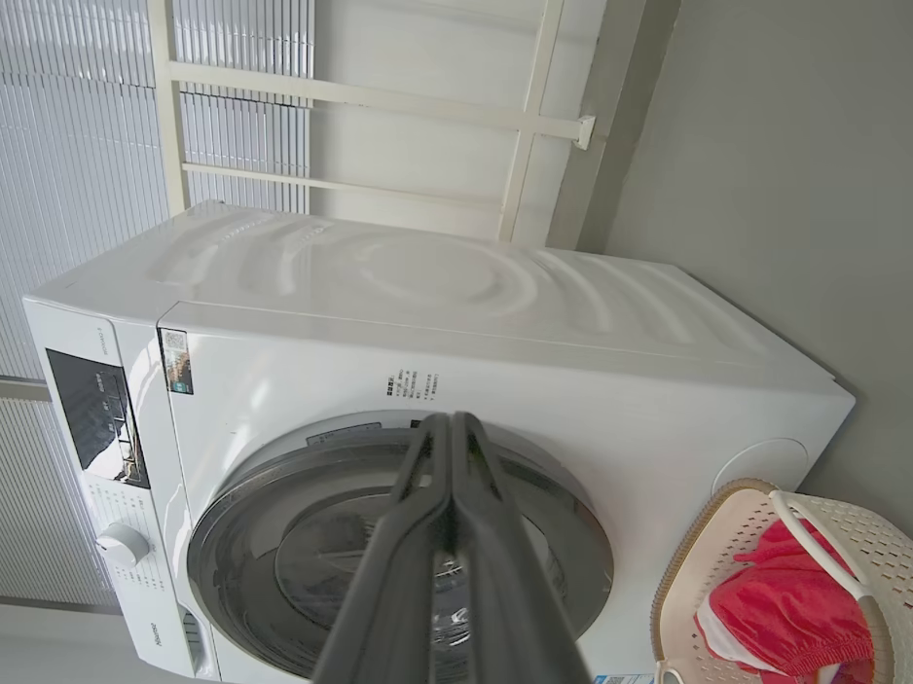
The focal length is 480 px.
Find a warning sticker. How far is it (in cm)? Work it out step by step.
Position in the image: (412, 385)
Opposite edges: (387, 381), (437, 387)
Size in pixels = sqrt((437 - 387)**2 + (387 - 381)**2) = 50 px
Physical size ~ 4.7 cm
Depth = focal length * physical size / size in pixels = 480 * 4.7 / 50 = 45.1 cm
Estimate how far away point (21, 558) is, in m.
2.056
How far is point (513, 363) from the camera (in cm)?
44.0
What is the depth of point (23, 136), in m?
1.276
